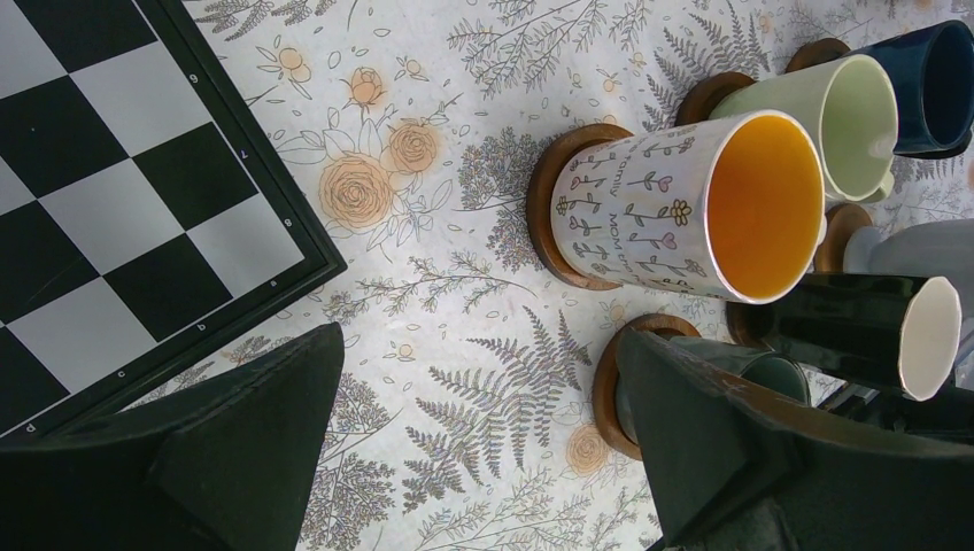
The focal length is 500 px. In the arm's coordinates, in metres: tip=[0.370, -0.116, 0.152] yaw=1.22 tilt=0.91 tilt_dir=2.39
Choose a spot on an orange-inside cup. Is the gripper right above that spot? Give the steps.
Orange-inside cup: pixel (765, 195)
Spot straight below the gripper: (372, 302)
Gap right in the picture ≈ 0.180 m
Gap up in the picture ≈ 0.057 m
Picture right, in the arm's axes = (cos(yaw), sin(yaw)) = (cos(1.22), sin(1.22)) = (0.344, 0.939)
Picture up, in the arm's axes = (-sin(yaw), cos(yaw)) = (-0.939, 0.344)
Move = gap right × picture right + gap up × picture up = 0.180 × (0.344, 0.939) + 0.057 × (-0.939, 0.344) = (0.008, 0.189) m
New position = tip + move = (0.370, -0.116) + (0.008, 0.189) = (0.378, 0.073) m
Distance to move = √(0.008² + 0.189²) = 0.189 m
Lined up (within 0.02 m)? 0.189 ≥ 0.02, so no
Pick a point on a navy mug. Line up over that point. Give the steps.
Navy mug: pixel (925, 57)
Spot straight below the gripper: (372, 302)
Gap right in the picture ≈ 0.356 m
Gap up in the picture ≈ 0.161 m
Picture right, in the arm's axes = (cos(yaw), sin(yaw)) = (cos(1.22), sin(1.22)) = (0.344, 0.939)
Picture up, in the arm's axes = (-sin(yaw), cos(yaw)) = (-0.939, 0.344)
Move = gap right × picture right + gap up × picture up = 0.356 × (0.344, 0.939) + 0.161 × (-0.939, 0.344) = (-0.029, 0.390) m
New position = tip + move = (0.370, -0.116) + (-0.029, 0.390) = (0.341, 0.274) m
Distance to move = √((-0.029)² + 0.390²) = 0.391 m
Lined up before moving (within 0.02 m)? 0.391 ≥ 0.02, so no
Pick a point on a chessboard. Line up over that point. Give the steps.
Chessboard: pixel (163, 238)
Spot straight below the gripper: (372, 302)
Gap right in the picture ≈ -0.094 m
Gap up in the picture ≈ 0.034 m
Picture right, in the arm's axes = (cos(yaw), sin(yaw)) = (cos(1.22), sin(1.22)) = (0.344, 0.939)
Picture up, in the arm's axes = (-sin(yaw), cos(yaw)) = (-0.939, 0.344)
Move = gap right × picture right + gap up × picture up = -0.094 × (0.344, 0.939) + 0.034 × (-0.939, 0.344) = (-0.064, -0.077) m
New position = tip + move = (0.370, -0.116) + (-0.064, -0.077) = (0.306, -0.193) m
Distance to move = √((-0.064)² + (-0.077)²) = 0.100 m
Lined up before moving (within 0.02 m)? 0.100 ≥ 0.02, so no
